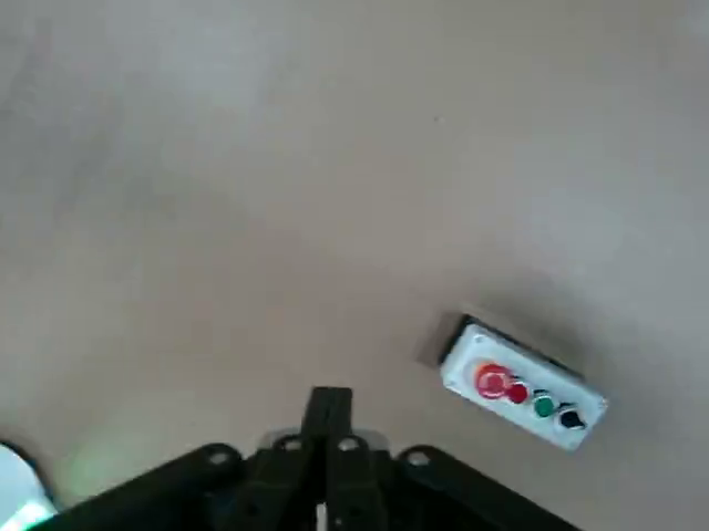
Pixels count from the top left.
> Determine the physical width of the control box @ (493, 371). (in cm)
8.0 centimeters
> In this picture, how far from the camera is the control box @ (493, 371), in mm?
452 millimeters
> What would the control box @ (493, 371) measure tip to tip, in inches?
7.1 inches
